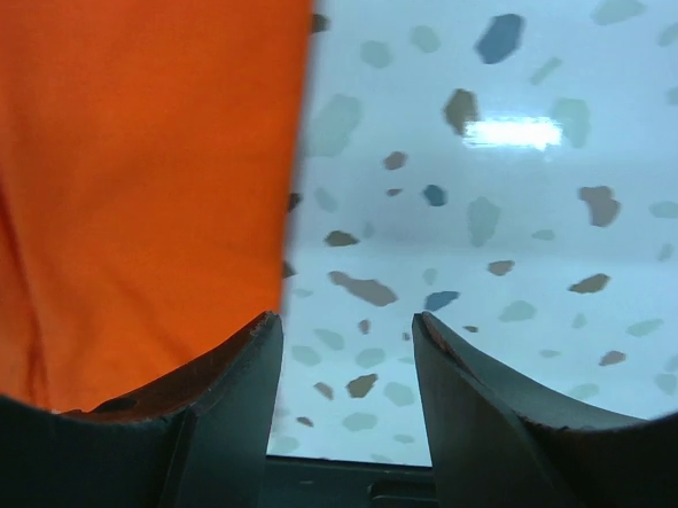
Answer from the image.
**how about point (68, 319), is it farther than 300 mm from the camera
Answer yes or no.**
no

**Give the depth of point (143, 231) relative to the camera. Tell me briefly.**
188 mm.

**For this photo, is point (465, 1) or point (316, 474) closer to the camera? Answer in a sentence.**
Point (465, 1) is nearer the lens.

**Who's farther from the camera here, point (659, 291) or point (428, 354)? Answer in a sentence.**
I think point (659, 291).

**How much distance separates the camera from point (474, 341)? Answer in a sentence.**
The depth is 206 mm.

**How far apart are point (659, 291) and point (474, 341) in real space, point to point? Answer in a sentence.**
I get 78 mm.

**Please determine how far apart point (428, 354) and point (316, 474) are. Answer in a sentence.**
My estimate is 186 mm.

